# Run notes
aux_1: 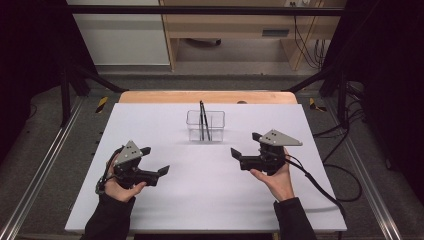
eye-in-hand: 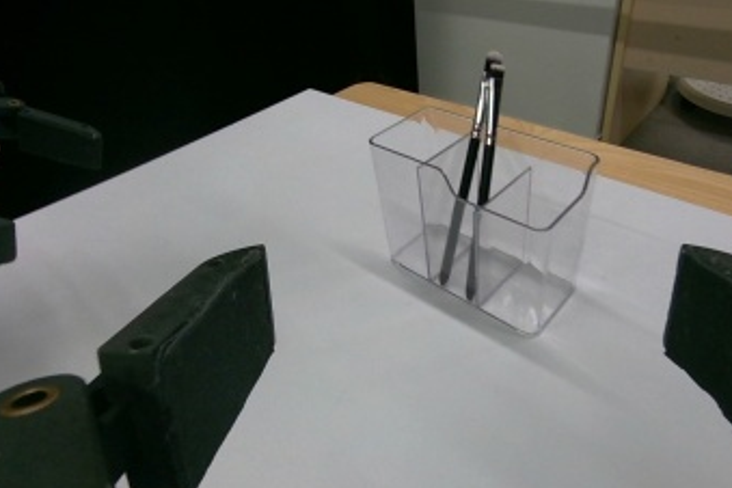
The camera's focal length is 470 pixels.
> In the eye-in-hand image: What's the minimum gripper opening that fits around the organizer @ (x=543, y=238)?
5.5 inches
